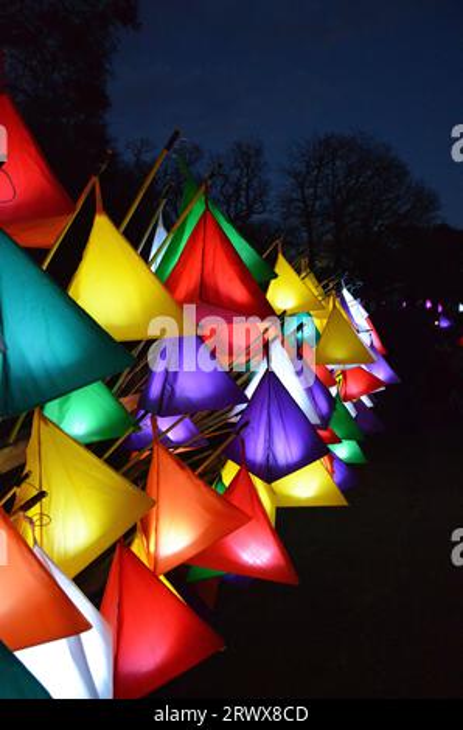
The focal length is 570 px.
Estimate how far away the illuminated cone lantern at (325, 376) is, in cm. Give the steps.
Endpoints: (321, 364), (329, 387)
Actual size ≈ 29.8 cm
Apparent size = sqrt((329 - 321)^2 + (387 - 364)^2) = 24 px
Depth = focal length * actual size / apparent size = 570 * 29.8 / 24 = 707.8 cm
